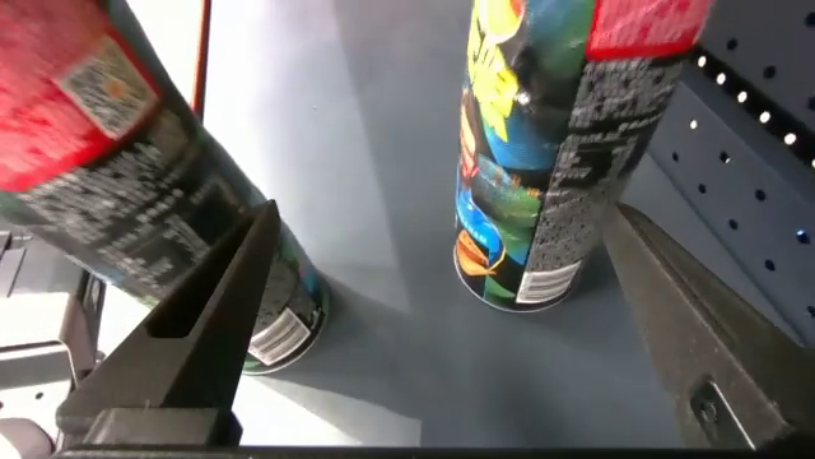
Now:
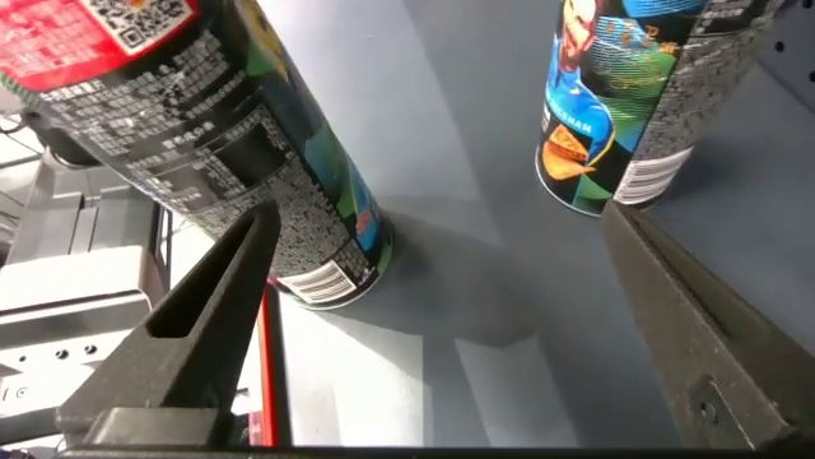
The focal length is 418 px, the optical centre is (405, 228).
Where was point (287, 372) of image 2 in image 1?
hidden
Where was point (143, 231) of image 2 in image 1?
[73, 276]
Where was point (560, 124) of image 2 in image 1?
[464, 229]
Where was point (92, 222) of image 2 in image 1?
[16, 265]
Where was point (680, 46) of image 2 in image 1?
[542, 193]
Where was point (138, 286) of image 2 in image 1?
[59, 336]
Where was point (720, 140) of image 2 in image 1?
hidden
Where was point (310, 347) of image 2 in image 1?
hidden
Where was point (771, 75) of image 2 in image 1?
[668, 182]
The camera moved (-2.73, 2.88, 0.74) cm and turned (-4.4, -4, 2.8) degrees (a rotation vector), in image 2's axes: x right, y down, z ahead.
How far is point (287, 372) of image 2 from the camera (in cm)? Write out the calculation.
Match in image 1: hidden, so can't triangulate
Depth ≈ 19.8 cm
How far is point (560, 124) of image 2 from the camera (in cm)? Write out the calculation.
Match in image 1: (464, 229)
Lens distortion: small
Corrected for the turn = (464, 229) rotated by (4.4, 4, -2.8) degrees = (494, 193)
Parallax in y = 193 - 124 = 69 px
Pixels from centre = 193 - 228 = -35 px
Depth = (focal length · move down - pixels from centre · move ahead) / parallax = (418 · 2.88 - (-35) · 0.74) / 69 = (1203.84 - (-25.9)) / 69 = 1229.74 / 69 = 17.8 cm
